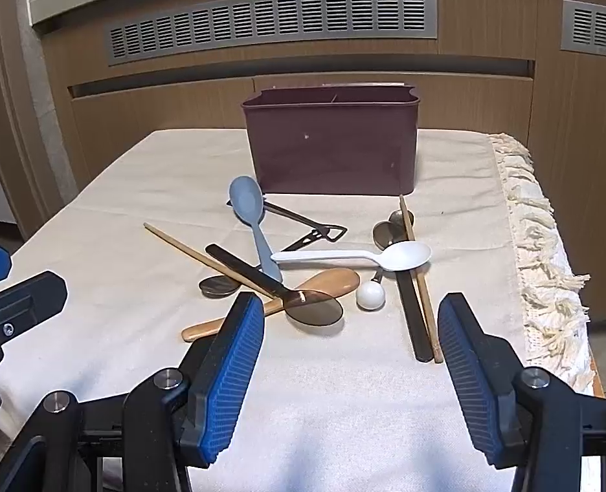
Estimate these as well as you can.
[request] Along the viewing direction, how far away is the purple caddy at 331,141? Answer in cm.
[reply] Estimated at 40.3 cm.
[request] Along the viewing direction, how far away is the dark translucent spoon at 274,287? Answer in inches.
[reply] The dark translucent spoon at 274,287 sits about 12.4 in away.
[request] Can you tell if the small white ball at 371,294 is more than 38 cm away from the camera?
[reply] No
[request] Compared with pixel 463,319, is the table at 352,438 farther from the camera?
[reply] Yes
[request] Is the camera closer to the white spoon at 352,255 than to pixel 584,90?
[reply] Yes
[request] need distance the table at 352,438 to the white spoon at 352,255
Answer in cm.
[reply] About 15.9 cm, straight-line.
